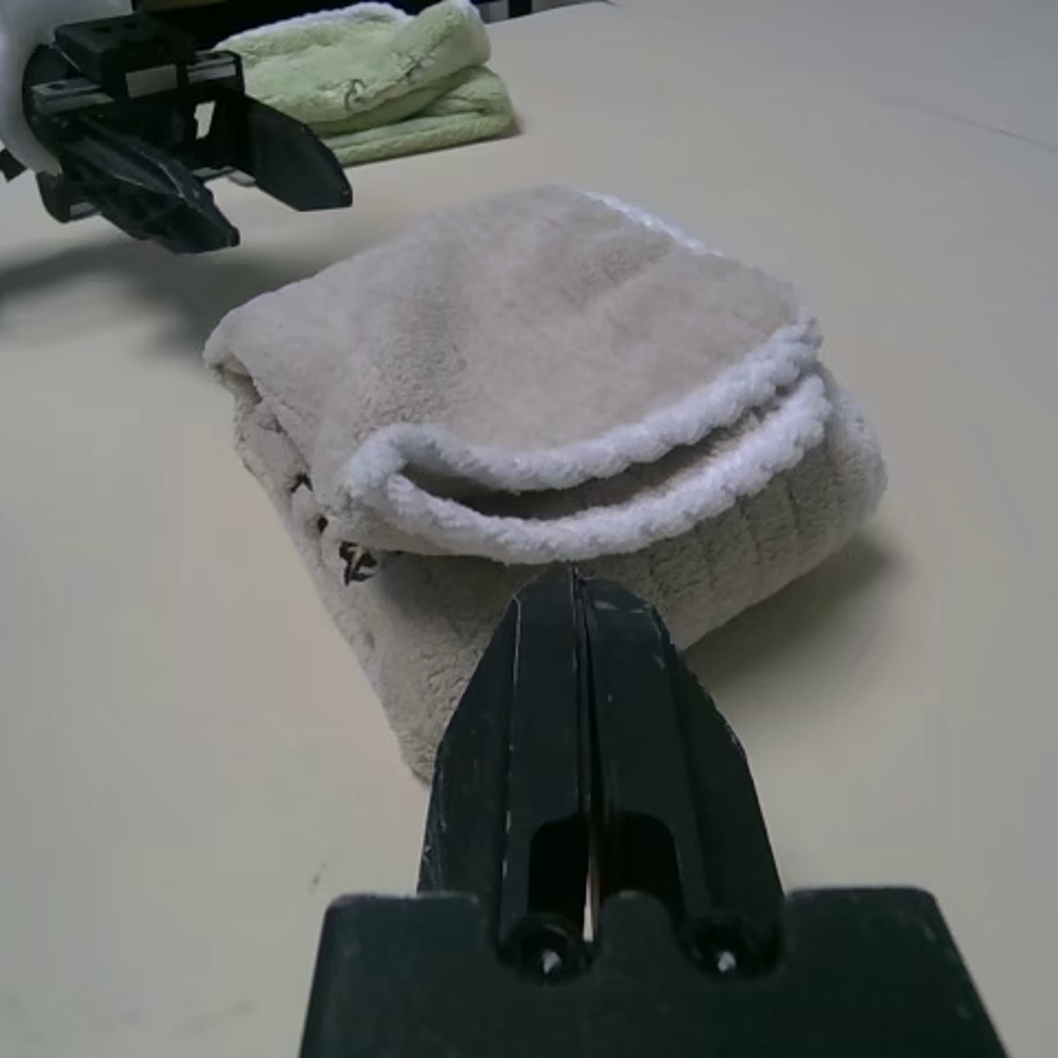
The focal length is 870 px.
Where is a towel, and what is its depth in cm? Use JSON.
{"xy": [541, 380], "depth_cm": 19.0}
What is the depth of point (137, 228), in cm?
29.8
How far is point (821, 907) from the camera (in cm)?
6.3
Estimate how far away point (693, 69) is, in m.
0.585
